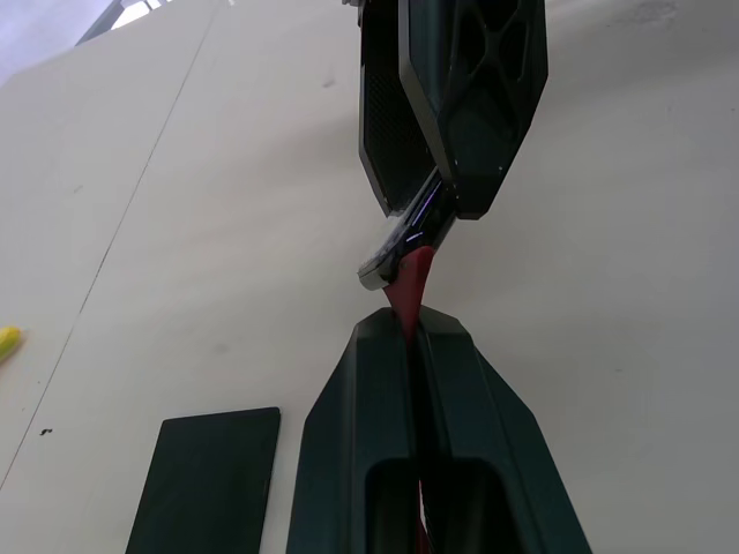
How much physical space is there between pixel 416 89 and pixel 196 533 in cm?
15.0

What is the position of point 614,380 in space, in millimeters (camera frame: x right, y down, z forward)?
(70, 30, 130)

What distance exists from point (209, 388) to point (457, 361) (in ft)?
0.47

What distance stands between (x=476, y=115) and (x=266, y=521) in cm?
13.6

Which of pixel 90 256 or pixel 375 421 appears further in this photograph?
pixel 90 256

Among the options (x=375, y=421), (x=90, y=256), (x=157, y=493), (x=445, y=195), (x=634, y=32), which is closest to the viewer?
(x=375, y=421)

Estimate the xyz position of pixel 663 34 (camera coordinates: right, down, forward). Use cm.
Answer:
(13.6, -11.3, 21.0)

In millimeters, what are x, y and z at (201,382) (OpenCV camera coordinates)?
(-71, 44, 191)

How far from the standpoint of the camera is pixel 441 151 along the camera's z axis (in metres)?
0.08

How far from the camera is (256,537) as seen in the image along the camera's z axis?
14.2 centimetres

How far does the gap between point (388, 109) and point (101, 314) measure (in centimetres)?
20.6

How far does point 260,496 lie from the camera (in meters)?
0.15

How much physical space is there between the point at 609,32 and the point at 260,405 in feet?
0.79

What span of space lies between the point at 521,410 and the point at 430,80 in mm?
55

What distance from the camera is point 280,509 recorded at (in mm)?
147

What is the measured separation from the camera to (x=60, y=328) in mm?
253

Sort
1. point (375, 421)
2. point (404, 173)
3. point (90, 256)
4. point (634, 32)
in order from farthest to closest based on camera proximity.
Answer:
1. point (90, 256)
2. point (634, 32)
3. point (404, 173)
4. point (375, 421)

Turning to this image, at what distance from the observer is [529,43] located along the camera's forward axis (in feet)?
0.27

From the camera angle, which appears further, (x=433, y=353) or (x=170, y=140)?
(x=170, y=140)

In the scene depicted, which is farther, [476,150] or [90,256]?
[90,256]

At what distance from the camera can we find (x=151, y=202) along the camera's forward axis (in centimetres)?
29.0

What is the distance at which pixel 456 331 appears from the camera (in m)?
0.08

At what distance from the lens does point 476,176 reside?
0.08 meters
